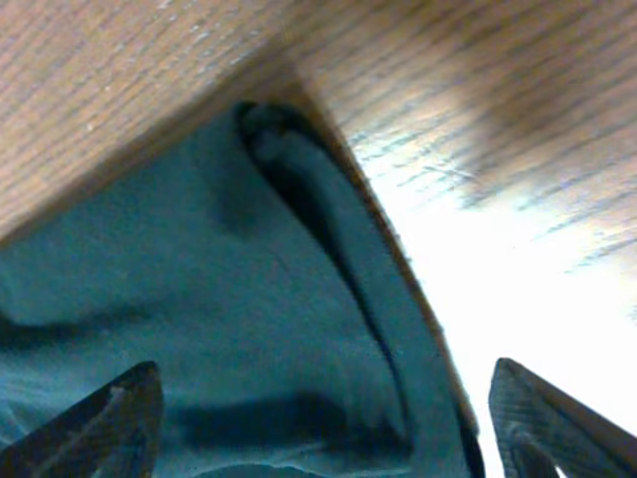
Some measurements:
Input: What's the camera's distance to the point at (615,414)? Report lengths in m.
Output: Approx. 0.137 metres.
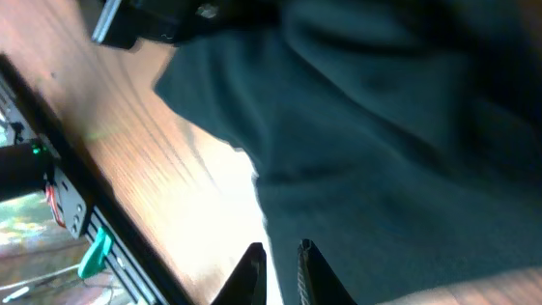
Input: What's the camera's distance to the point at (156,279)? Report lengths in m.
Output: Approx. 0.328 metres.
